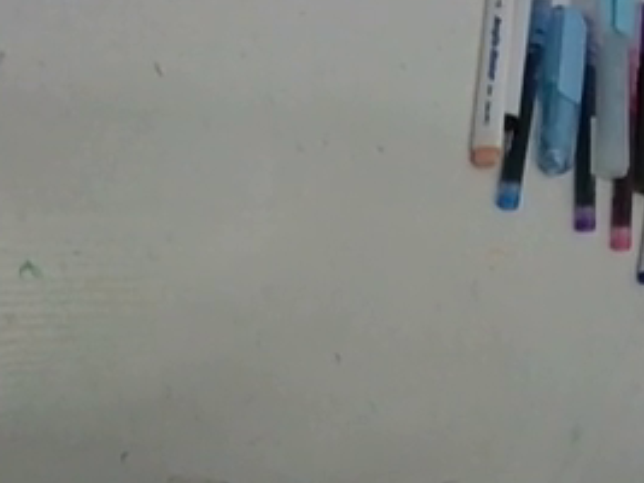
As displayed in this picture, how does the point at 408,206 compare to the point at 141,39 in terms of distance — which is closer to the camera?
the point at 141,39

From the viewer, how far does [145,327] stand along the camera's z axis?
0.32 metres

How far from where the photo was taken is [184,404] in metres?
0.33

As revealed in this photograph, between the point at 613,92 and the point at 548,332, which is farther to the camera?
the point at 613,92

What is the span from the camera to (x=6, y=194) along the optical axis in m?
0.30

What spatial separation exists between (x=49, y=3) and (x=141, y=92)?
4.1 cm

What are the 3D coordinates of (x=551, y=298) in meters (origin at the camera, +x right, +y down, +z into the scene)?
(0.112, 0.028, 0.464)

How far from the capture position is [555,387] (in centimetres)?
45.7

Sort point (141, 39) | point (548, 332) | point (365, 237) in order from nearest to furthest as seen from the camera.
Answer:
point (141, 39)
point (365, 237)
point (548, 332)

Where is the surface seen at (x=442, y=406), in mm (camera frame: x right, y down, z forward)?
(52, 72, 406)

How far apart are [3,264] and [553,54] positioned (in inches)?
11.81

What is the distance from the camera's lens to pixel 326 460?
36.2cm

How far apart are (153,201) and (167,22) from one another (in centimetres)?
6.6

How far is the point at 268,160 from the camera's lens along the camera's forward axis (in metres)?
0.37

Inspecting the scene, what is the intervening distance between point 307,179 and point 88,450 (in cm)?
14.0

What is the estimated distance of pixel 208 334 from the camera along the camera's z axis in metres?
0.34

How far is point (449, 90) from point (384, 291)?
10.4cm

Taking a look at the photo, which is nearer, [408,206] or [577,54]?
[408,206]

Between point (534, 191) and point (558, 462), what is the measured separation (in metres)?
0.13

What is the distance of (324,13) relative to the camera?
0.40 meters

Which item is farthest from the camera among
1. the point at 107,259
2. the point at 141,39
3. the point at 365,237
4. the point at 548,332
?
the point at 548,332

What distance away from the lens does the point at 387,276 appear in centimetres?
39.7

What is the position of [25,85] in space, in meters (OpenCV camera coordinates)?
(-0.096, -0.050, 0.309)
